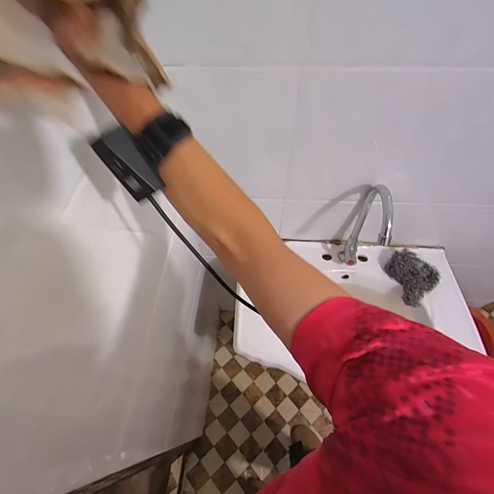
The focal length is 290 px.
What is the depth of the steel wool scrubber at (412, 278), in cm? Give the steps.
Edges: (392, 254), (432, 290)
Real size ≈ 14.4 cm
Size in pixels = √((432 - 392)² + (290 - 254)²) = 54 px
Depth = focal length × real size / size in pixels = 290 × 14.4 / 54 = 77.3 cm
